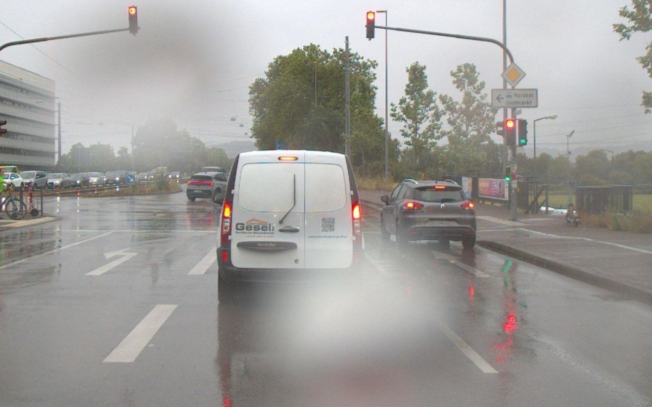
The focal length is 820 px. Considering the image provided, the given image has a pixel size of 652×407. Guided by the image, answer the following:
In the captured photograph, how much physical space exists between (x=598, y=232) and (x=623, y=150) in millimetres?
6679

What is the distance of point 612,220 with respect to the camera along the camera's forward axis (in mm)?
21869

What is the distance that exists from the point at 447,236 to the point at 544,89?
10.8 m

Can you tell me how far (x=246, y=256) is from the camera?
30.7 feet

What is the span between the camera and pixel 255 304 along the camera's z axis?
934 cm

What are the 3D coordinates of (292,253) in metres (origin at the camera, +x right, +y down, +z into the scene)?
(-0.38, 0.54, 9.34)

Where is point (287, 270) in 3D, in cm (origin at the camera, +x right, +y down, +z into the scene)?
(-44, 73, 929)

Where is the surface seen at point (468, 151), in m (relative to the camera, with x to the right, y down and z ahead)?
(7.47, -2.62, 42.80)

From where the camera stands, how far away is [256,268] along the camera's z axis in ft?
30.7

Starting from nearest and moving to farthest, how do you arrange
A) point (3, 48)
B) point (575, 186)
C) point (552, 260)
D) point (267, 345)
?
point (267, 345) → point (552, 260) → point (575, 186) → point (3, 48)

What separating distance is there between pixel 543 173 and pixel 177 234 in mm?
19653

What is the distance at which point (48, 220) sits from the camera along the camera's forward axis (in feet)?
87.9

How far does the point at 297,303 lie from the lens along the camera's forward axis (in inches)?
374

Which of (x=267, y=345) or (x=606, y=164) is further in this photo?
(x=606, y=164)

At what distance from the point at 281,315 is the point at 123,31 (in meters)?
19.1

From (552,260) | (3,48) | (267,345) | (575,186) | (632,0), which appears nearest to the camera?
(267,345)

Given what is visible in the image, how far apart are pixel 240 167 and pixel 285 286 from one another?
1.39 metres

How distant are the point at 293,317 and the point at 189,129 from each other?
2.35 meters

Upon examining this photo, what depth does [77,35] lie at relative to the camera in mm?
26129

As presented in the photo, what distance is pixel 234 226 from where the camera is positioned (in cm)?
933

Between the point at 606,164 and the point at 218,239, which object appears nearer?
the point at 218,239

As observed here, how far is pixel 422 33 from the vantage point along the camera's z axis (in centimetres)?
2686

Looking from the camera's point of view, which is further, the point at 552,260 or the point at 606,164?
the point at 606,164
